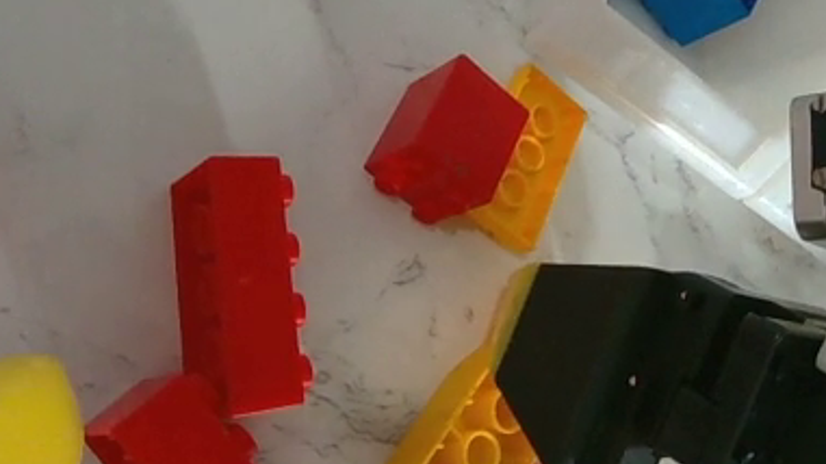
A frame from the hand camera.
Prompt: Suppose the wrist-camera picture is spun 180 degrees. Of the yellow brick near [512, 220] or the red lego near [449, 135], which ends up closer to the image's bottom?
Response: the red lego

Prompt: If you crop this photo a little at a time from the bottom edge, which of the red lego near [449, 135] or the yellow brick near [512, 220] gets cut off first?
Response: the yellow brick

